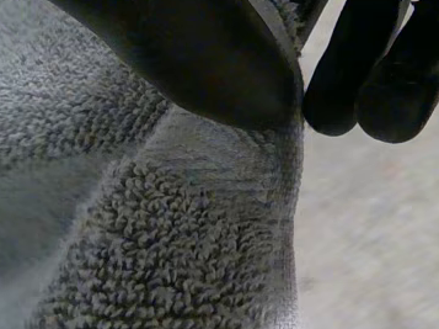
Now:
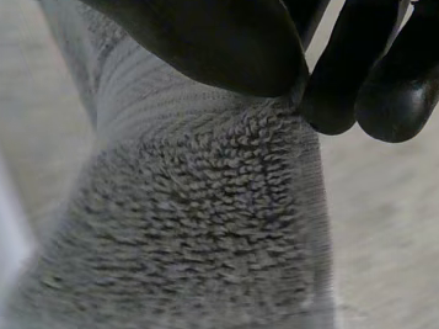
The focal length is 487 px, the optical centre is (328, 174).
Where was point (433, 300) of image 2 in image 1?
out of view
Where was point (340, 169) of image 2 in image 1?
[434, 116]
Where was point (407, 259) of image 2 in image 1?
out of view
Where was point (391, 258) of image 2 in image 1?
out of view
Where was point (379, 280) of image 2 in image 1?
out of view
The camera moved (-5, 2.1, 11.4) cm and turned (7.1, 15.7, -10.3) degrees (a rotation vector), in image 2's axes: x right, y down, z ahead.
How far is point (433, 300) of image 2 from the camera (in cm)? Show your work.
Match in image 1: out of view, so can't triangulate
Depth ≈ 55.6 cm
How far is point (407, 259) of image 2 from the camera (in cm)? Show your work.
Match in image 1: out of view, so can't triangulate
Depth ≈ 56.6 cm
